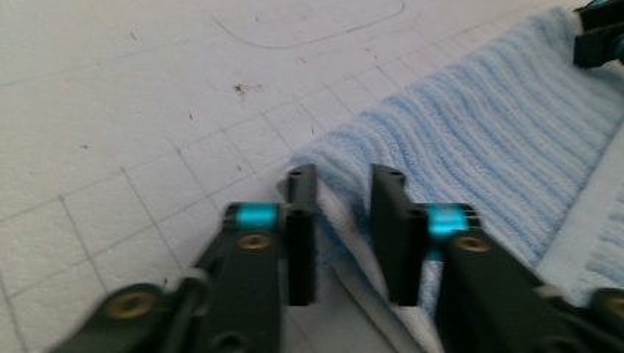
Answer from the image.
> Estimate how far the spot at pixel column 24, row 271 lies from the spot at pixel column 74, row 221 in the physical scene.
1.8 centimeters.
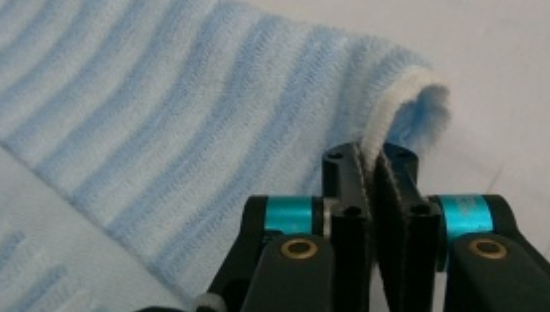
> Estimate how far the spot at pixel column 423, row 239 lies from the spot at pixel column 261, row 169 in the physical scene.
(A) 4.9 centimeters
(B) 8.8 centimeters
A
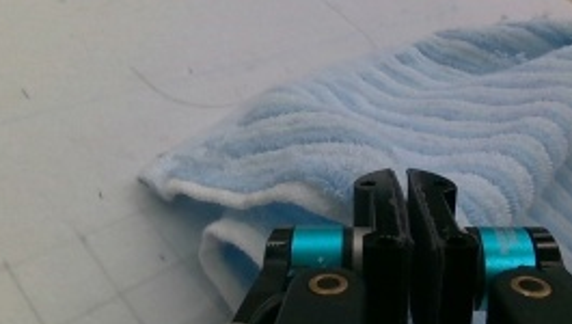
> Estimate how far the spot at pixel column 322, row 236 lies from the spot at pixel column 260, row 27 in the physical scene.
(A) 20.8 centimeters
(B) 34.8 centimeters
A
